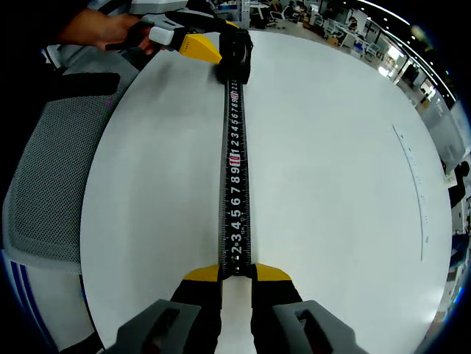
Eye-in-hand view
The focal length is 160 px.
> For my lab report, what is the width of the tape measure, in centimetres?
2.3 cm
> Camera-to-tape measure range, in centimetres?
11.0 cm
